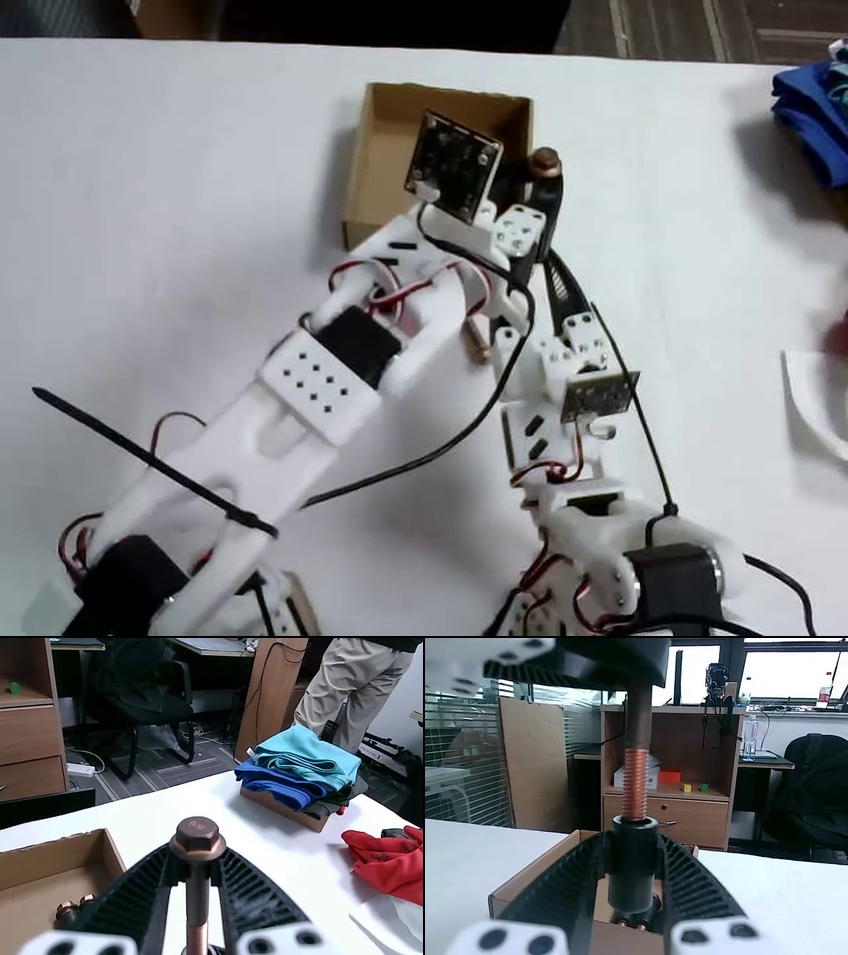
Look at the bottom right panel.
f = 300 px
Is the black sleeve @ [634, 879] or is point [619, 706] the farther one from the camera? That would be point [619, 706].
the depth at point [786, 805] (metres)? That's 1.304 m.
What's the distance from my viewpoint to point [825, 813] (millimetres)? The camera is 1249 mm from point [825, 813].
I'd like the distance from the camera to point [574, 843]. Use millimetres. It's about 348 mm away.
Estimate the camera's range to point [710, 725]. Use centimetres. About 108.4 cm from the camera.
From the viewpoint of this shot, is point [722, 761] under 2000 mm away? yes
